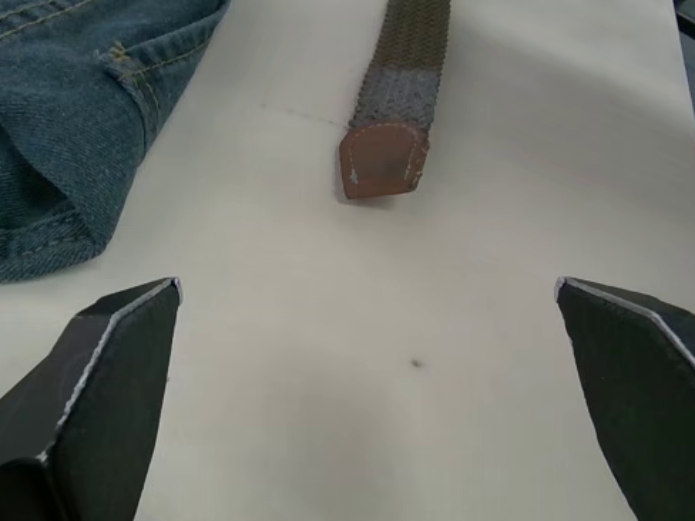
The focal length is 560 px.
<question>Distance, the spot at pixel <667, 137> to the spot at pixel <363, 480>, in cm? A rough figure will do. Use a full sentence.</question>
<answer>In the real scene, the spot at pixel <667, 137> and the spot at pixel <363, 480> are separated by 23 cm, point to point.</answer>
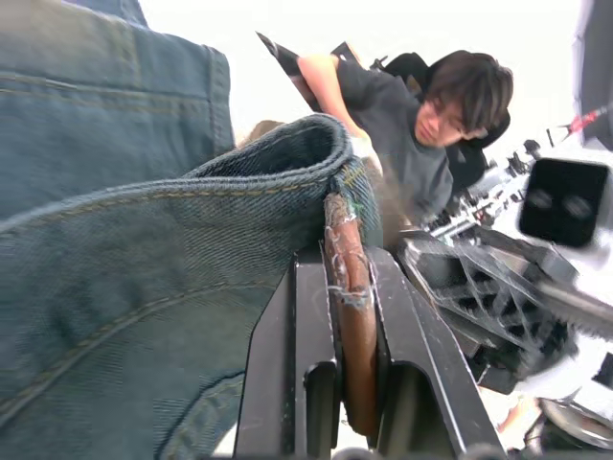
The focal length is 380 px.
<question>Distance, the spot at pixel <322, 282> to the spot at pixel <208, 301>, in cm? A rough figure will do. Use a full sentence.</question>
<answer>In the real scene, the spot at pixel <322, 282> and the spot at pixel <208, 301> are separated by 7 cm, point to point.</answer>
